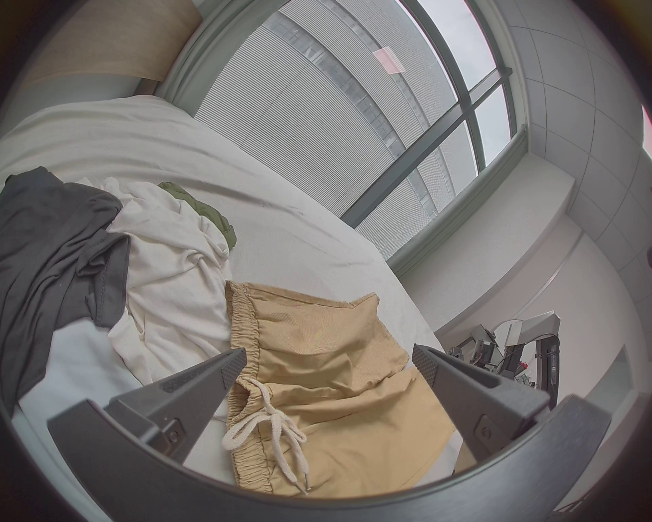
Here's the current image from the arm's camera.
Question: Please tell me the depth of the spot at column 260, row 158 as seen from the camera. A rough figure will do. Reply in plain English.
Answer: Approximately 97 centimeters.

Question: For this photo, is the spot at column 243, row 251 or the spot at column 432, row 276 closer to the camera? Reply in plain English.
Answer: The spot at column 243, row 251, I think.

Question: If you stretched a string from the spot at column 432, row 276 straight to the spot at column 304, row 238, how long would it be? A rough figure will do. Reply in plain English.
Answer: They're about 184 centimeters apart.

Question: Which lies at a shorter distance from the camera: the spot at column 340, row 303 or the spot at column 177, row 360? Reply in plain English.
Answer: It looks like the spot at column 177, row 360 is nearer.

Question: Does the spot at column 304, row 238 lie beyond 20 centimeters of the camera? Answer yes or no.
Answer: yes

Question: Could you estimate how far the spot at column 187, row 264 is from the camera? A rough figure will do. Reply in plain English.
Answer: The spot at column 187, row 264 sits about 15 centimeters away.

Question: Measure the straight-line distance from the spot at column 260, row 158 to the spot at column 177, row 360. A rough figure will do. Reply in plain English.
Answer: approx 116 centimeters

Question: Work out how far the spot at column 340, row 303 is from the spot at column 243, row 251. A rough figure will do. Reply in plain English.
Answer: It's about 24 centimeters.

